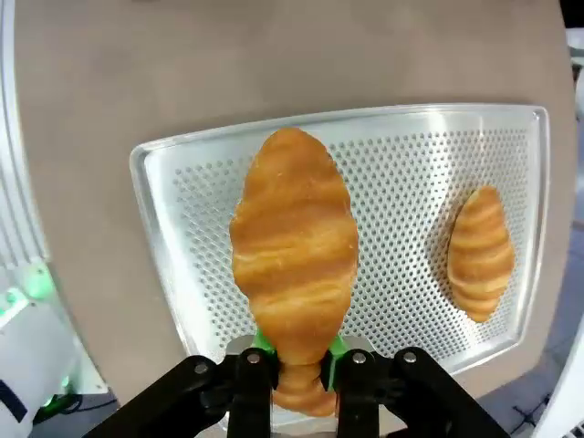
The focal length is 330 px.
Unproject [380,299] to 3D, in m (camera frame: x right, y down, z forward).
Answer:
(0.082, 0.072, 0.308)

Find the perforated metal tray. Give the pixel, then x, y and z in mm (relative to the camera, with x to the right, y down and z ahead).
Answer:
(393, 173), at (84, -44, 272)

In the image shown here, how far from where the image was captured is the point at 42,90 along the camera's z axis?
20.5 cm

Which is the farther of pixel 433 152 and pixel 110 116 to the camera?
pixel 433 152

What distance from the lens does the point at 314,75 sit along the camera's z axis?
9.45 inches

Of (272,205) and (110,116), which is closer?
(272,205)

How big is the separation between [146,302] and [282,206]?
220 mm

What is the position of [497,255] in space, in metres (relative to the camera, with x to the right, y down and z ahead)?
(0.185, 0.027, 0.264)

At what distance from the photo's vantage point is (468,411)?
0.245 feet

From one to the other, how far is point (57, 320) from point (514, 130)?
2.073ft

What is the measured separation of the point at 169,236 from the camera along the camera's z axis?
0.259 metres

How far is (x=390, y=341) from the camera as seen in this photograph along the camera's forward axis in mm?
326

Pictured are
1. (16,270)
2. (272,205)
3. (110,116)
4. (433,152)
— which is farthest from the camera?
(16,270)

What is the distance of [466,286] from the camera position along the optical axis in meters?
0.280

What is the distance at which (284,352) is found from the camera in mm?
108

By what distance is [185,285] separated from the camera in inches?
10.76

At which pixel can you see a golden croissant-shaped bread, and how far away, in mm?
[295,247], 108 mm

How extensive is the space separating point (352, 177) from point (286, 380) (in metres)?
0.190

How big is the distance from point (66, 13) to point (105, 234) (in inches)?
7.88
